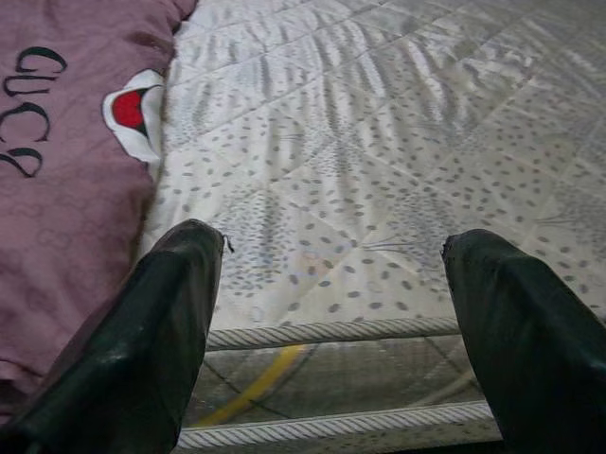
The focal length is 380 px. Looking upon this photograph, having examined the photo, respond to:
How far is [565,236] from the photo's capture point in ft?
1.056

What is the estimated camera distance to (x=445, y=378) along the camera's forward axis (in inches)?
10.25

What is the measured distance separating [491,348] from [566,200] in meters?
0.346

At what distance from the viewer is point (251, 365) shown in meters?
0.236

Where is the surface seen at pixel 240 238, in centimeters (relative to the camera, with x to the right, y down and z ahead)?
(-4.8, 1.2, 29.2)

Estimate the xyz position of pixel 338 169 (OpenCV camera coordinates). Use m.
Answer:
(0.032, -0.050, 0.358)

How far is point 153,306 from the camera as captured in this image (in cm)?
6.2

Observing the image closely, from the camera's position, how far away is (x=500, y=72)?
531 mm

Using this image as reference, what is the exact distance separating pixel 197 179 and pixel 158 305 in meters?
0.284

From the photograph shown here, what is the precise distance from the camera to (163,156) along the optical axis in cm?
35.0

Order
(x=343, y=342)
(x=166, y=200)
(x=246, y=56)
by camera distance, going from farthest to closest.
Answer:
(x=246, y=56) > (x=166, y=200) > (x=343, y=342)

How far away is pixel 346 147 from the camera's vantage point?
1.257 ft

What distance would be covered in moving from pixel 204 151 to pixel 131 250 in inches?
5.22

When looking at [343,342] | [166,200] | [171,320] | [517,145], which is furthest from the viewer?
[517,145]

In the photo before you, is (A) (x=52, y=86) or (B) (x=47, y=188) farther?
(A) (x=52, y=86)

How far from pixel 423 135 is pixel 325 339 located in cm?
25.8

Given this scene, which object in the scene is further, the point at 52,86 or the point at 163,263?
the point at 52,86

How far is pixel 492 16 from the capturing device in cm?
68.6

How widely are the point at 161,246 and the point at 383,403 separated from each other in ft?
0.770

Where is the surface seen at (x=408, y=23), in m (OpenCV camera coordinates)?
(0.171, -0.328, 0.627)

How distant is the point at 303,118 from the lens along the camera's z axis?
412 mm

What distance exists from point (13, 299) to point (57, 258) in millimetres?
29
